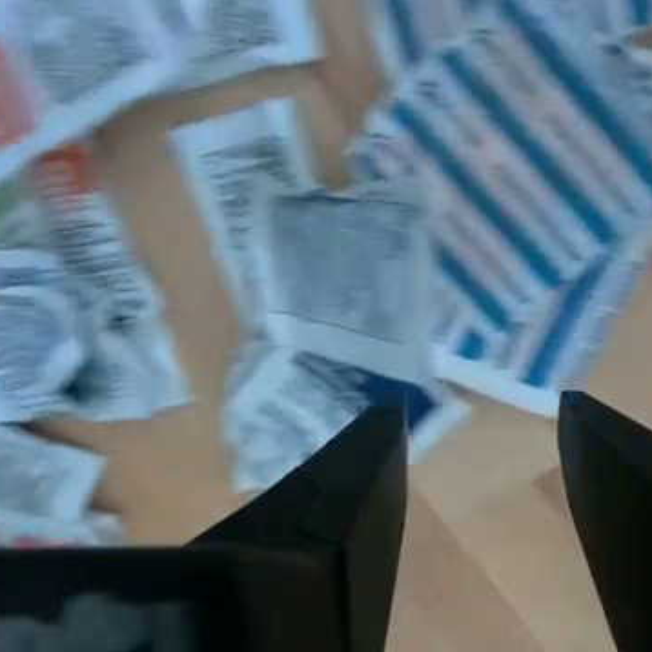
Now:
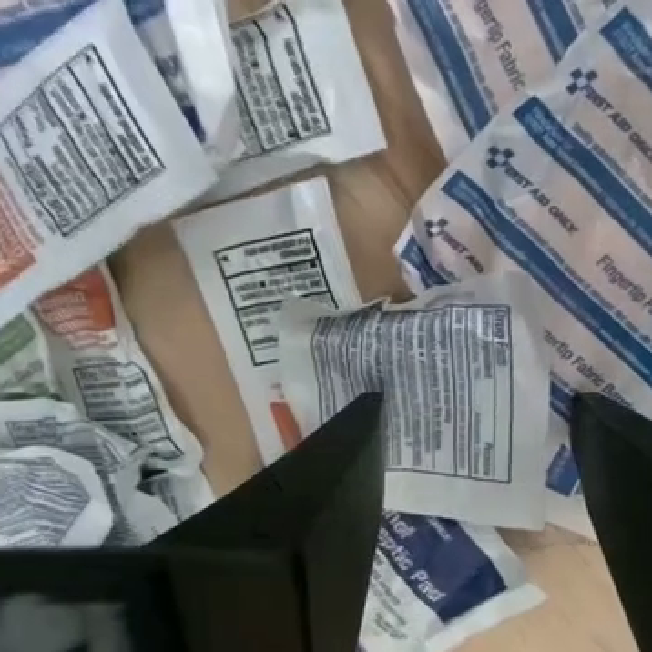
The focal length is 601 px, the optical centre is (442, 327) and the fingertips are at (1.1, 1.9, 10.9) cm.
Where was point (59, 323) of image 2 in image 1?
[47, 187]
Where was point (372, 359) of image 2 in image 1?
[314, 232]
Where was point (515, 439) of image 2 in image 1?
[414, 309]
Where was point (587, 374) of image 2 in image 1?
[482, 256]
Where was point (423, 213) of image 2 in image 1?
[367, 127]
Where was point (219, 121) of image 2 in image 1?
[192, 25]
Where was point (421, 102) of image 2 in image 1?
[369, 37]
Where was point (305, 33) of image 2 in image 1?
out of view
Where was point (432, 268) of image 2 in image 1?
[371, 168]
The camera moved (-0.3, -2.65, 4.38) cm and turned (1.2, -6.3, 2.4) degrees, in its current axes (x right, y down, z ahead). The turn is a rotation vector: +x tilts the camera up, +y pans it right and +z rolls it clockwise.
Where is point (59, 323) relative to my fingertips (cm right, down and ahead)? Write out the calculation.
In image 1: (47, 187)
Lens distortion: small
With the camera's turn undone = (47, 187) rotated by (-1.2, 6.3, -2.4) degrees = (132, 223)
Shift in y = 223 - 323 = -100 px
Pixels from centre = 223 - 327 = -104 px
Depth = (focal length × move down - pixels from centre × move ahead) / shift = (601 × (-2.65) - (-104) × 4.38) / (-100) = (-1592.65 - (-455.52)) / (-100) = -1137.13 / (-100) = 11.4 cm
Right of the camera = (x - centre x) × depth / focal length = (59 - 442) × 11.4 / 601 = -7.3 cm
Down from the camera = (y - centre y) × depth / focal length = (323 - 327) × 11.4 / 601 = -0.1 cm
From the fingertips = (right, down, depth) - fingertips = (-7.3, -0.1, 11.4) - (1.1, 1.9, 10.9) = (-8.4, -2.0, 0.5) cm
Would the fingertips close on that exact spot? no
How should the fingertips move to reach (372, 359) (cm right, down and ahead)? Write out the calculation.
In image 1: (314, 232)
Lens distortion: small
With the camera's turn undone = (314, 232) rotated by (-1.2, 6.3, -2.4) degrees = (379, 250)
Shift in y = 250 - 359 = -109 px
Pixels from centre = 250 - 327 = -77 px
Depth = (focal length × move down - pixels from centre × move ahead) / shift = (601 × (-2.65) - (-77) × 4.38) / (-109) = (-1592.65 - (-337.26)) / (-109) = -1255.39 / (-109) = 11.5 cm
Right of the camera = (x - centre x) × depth / focal length = (372 - 442) × 11.5 / 601 = -1.3 cm
Down from the camera = (y - centre y) × depth / focal length = (359 - 327) × 11.5 / 601 = 0.6 cm
From the fingertips = (right, down, depth) - fingertips = (-1.3, 0.6, 11.5) - (1.1, 1.9, 10.9) = (-2.4, -1.3, 0.6) cm
Would the fingertips close on that exact spot? maybe
